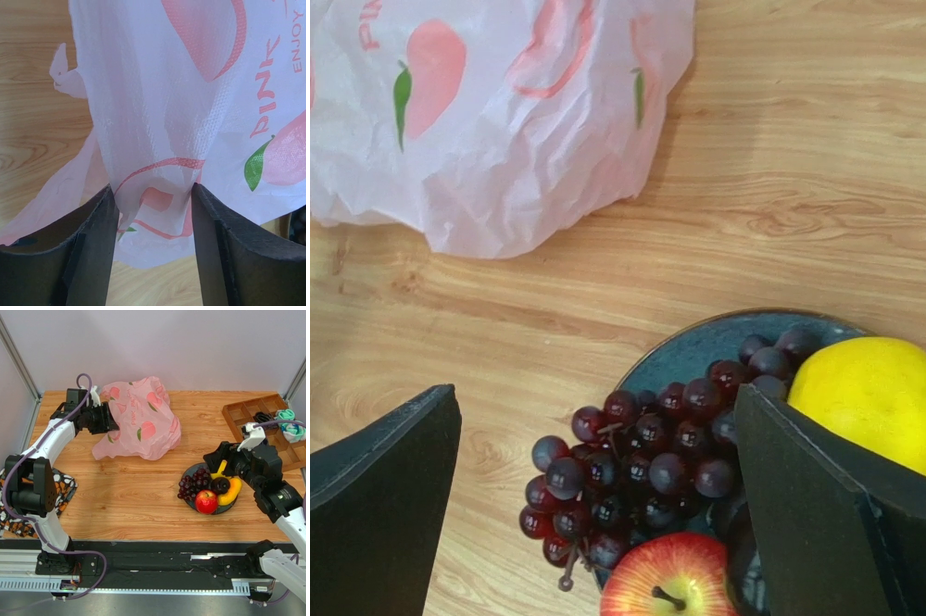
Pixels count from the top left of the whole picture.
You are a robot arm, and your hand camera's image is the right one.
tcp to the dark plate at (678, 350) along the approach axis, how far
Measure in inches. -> roughly 5.5 inches
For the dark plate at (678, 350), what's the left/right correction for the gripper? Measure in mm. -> right 49 millimeters
